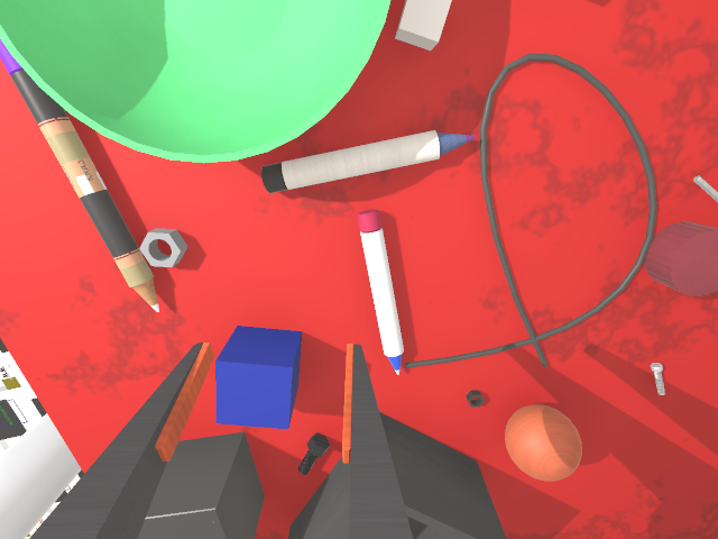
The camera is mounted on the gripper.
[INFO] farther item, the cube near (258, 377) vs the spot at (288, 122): The cube near (258, 377)
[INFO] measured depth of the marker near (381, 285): 8.6 inches
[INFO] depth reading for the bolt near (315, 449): 10.0 inches
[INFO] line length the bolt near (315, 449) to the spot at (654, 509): 10.3 inches
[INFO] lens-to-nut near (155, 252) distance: 8.5 inches
